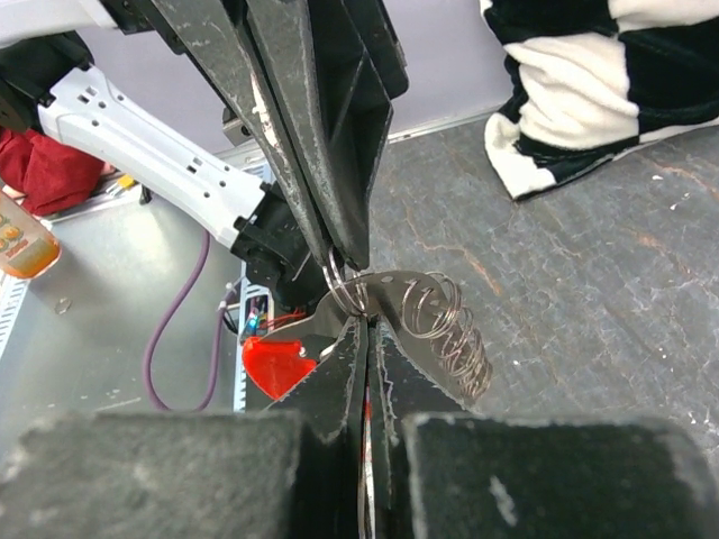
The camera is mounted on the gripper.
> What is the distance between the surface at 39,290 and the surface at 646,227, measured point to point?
Close to 79.3 cm.
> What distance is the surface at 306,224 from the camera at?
Roughly 14.2 cm from the viewpoint.
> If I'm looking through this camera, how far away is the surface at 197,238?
68.1 cm.
